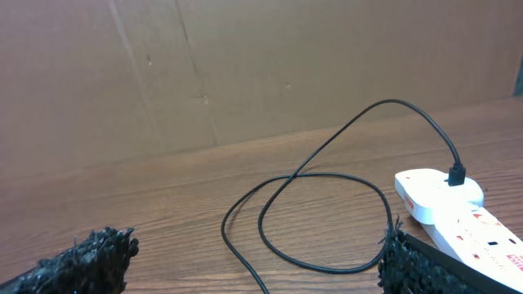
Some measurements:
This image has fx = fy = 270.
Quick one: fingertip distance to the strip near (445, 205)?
Around 0.261 m

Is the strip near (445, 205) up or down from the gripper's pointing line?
Down

